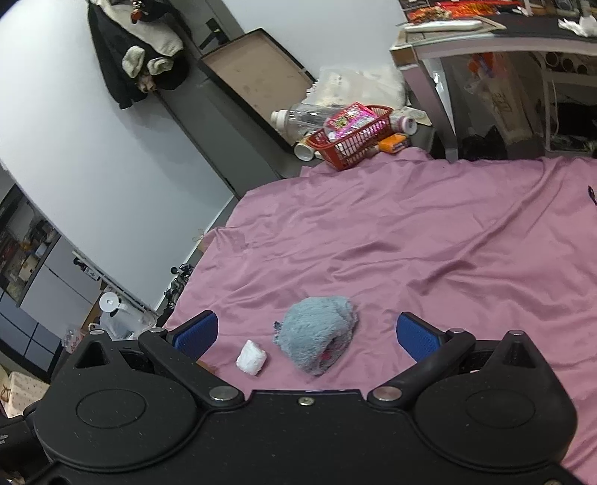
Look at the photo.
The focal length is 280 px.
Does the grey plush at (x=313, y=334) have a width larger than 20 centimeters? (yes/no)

no

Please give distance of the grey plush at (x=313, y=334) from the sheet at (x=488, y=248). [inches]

9.6 inches

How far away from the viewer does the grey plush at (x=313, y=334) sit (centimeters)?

29.4 centimeters

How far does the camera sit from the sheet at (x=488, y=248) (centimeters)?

30.2 centimeters

